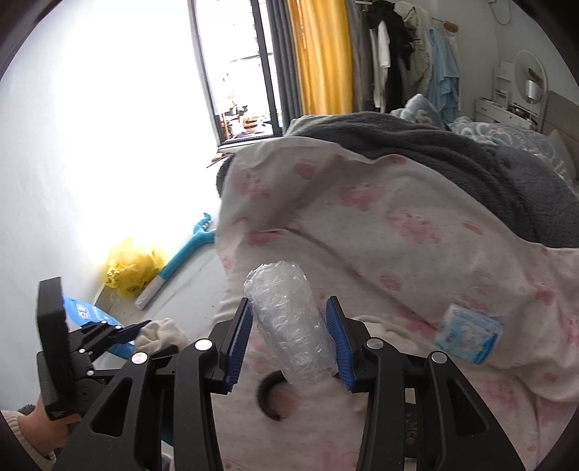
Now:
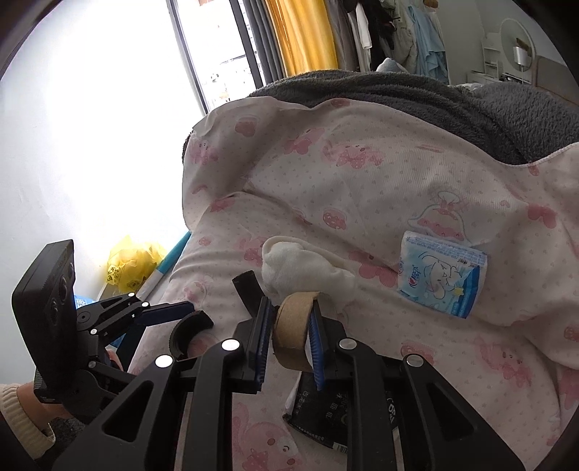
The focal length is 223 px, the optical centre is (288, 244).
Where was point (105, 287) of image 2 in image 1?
[102, 288]
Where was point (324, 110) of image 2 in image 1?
[382, 164]
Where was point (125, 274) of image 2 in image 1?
[126, 278]
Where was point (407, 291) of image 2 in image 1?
[442, 345]
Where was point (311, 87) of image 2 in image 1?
[371, 137]
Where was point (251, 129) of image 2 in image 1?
[310, 172]
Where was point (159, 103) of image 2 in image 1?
[167, 99]
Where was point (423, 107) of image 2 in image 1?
[468, 178]
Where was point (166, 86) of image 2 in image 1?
[176, 81]
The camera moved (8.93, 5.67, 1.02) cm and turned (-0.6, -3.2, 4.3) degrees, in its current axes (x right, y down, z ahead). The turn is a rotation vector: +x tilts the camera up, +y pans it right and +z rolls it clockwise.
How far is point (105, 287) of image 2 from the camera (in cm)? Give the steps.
Match in image 1: (102, 288)
Lens distortion: too large to triangulate
Estimated depth ≈ 82.3 cm
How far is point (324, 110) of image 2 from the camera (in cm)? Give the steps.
Match in image 1: (382, 164)
Lens distortion: too large to triangulate
Estimated depth ≈ 25.7 cm
